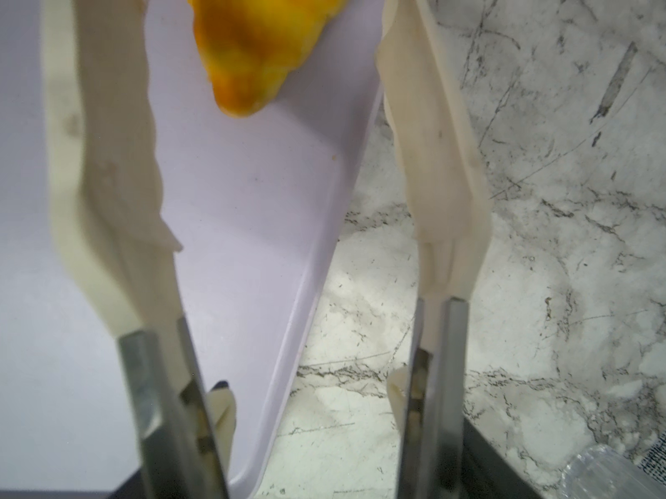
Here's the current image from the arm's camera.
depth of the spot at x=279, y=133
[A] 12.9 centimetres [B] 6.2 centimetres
A
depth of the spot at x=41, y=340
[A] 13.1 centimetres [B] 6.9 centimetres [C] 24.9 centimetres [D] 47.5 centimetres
A
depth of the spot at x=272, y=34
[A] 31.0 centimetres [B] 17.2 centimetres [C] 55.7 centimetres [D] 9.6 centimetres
D
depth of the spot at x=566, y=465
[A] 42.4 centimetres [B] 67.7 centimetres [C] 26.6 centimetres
C
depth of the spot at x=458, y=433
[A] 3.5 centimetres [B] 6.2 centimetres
B
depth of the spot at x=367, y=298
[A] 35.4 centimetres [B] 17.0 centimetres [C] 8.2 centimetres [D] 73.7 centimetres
B
